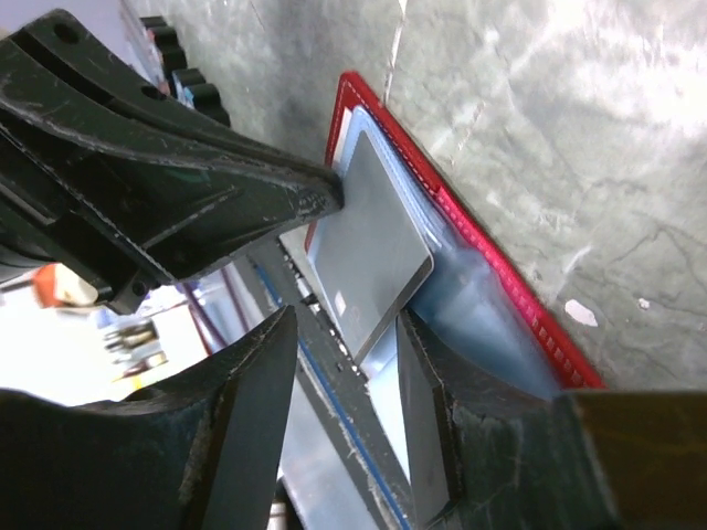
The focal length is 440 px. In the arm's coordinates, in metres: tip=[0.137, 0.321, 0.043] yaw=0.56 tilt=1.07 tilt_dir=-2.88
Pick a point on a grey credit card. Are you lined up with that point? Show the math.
Grey credit card: pixel (369, 253)
Where the gripper would land if lowered straight down: (386, 301)
Error right in the picture ≈ -0.015 m
Error up in the picture ≈ 0.012 m
Picture right, in the arm's axes = (cos(yaw), sin(yaw)) = (cos(0.56), sin(0.56)) = (0.847, 0.531)
Picture up, in the arm's axes = (-sin(yaw), cos(yaw)) = (-0.531, 0.847)
Move = error right × picture right + error up × picture up = -0.015 × (0.847, 0.531) + 0.012 × (-0.531, 0.847) = (-0.019, 0.002) m
New position = tip + move = (0.137, 0.321) + (-0.019, 0.002) = (0.118, 0.323) m
Distance to move = √((-0.019)² + 0.002²) = 0.019 m
Lined up (within 0.02 m)? 0.019 < 0.02, so yes
